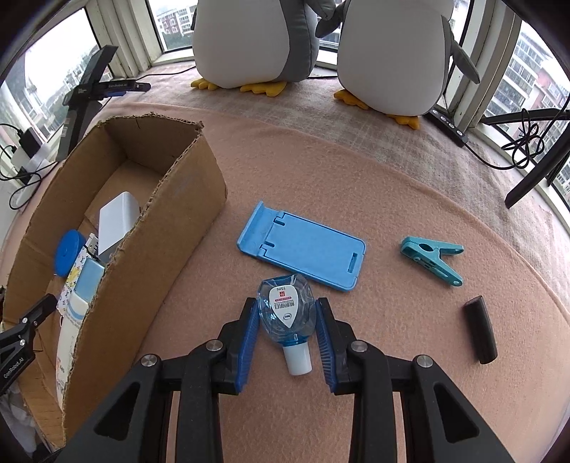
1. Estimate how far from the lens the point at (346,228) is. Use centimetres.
15.0cm
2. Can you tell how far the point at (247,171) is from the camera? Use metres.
0.173m
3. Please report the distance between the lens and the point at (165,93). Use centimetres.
26.3cm
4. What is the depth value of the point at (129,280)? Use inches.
3.4in
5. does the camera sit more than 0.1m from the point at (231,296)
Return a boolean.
true
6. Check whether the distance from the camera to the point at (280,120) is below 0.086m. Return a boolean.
false
